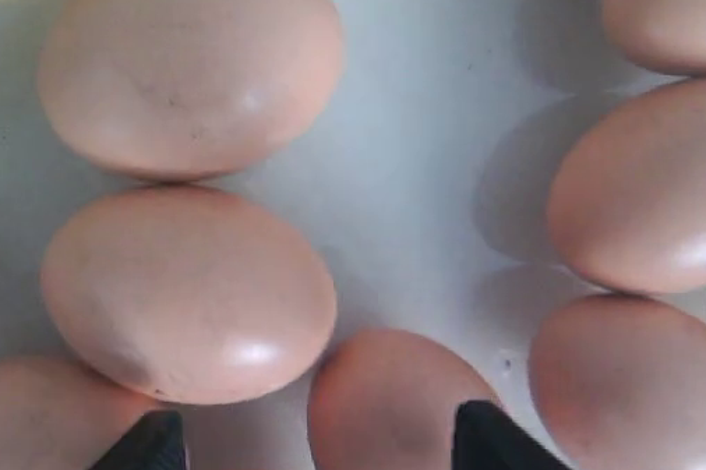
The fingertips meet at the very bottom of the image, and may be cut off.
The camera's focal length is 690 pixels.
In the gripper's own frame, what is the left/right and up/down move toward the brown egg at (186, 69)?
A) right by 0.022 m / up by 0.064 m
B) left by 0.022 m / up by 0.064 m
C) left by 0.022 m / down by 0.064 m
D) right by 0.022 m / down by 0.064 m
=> B) left by 0.022 m / up by 0.064 m
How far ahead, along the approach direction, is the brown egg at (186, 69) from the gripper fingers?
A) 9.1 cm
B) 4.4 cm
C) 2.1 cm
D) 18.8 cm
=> C) 2.1 cm
